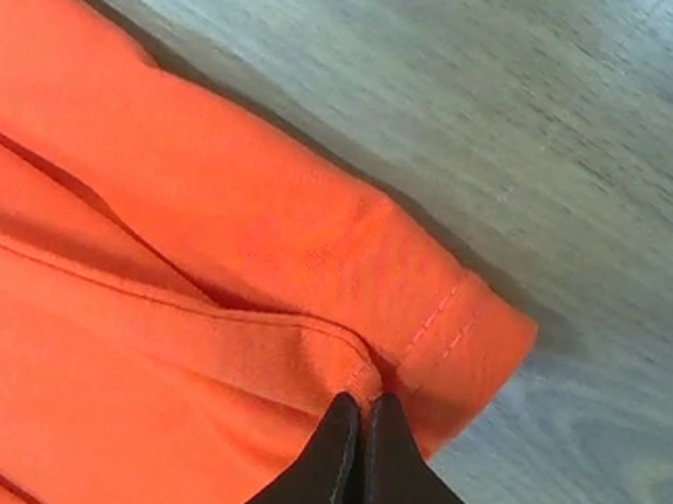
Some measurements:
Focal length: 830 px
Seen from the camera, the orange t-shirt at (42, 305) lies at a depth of 17.9 centimeters.
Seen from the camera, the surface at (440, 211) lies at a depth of 16.0 centimeters.
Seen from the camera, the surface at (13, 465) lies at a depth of 20.0 centimeters.
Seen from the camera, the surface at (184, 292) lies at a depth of 17.1 centimeters.
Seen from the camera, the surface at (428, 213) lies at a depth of 16.0 centimeters.
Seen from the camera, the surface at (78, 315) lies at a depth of 17.7 centimeters.
